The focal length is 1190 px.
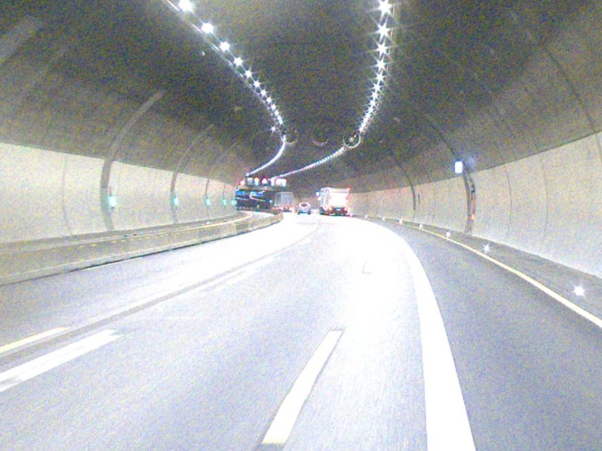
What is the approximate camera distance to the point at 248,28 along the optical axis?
47.0m

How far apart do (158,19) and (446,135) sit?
2317 cm

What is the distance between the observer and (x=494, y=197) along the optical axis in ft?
168

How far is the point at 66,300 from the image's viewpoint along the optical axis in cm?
1929

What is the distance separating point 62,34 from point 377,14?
400 inches

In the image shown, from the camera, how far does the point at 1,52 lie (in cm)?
3327

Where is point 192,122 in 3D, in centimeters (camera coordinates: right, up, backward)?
(-581, 535, -6587)

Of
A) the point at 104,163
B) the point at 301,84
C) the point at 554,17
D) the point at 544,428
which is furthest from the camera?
the point at 301,84

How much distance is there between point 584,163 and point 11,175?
1982 cm

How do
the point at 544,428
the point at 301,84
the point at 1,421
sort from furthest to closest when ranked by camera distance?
1. the point at 301,84
2. the point at 1,421
3. the point at 544,428

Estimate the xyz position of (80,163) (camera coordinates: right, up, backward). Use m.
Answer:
(-8.58, 2.31, -48.33)

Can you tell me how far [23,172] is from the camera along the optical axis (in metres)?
41.0

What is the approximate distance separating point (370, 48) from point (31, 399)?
40.5 metres

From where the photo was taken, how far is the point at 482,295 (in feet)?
65.8

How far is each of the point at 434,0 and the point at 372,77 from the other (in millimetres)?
27793

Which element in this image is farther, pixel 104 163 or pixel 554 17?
pixel 104 163

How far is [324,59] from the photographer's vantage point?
188 ft

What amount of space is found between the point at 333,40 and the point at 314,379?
40.1 meters

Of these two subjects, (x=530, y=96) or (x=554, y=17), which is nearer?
(x=554, y=17)

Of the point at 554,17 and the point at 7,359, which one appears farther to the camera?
the point at 554,17

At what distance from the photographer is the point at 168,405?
9.26 m

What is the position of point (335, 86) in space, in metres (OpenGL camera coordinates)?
(2.01, 7.77, -69.93)

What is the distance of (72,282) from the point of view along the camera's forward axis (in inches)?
914
